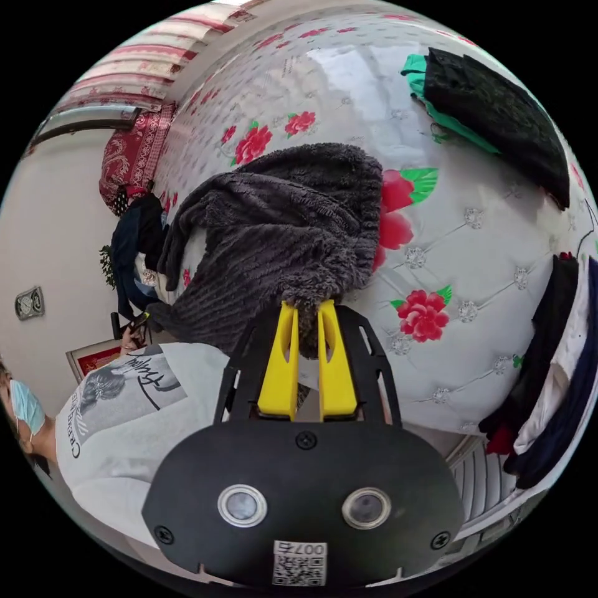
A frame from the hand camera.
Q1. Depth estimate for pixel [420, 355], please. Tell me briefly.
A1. 24.8 cm or so.

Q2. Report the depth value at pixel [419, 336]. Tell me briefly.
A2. I'd say 24.6 cm.

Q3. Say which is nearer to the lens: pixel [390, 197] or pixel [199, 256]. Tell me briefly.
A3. Pixel [390, 197] is nearer the lens.

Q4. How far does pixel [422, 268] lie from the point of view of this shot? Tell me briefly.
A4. 23.1 cm from the camera.

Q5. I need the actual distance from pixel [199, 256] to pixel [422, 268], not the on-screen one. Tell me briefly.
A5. I get 66.5 cm.

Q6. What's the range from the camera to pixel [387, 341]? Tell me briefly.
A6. Its depth is about 27.9 cm.

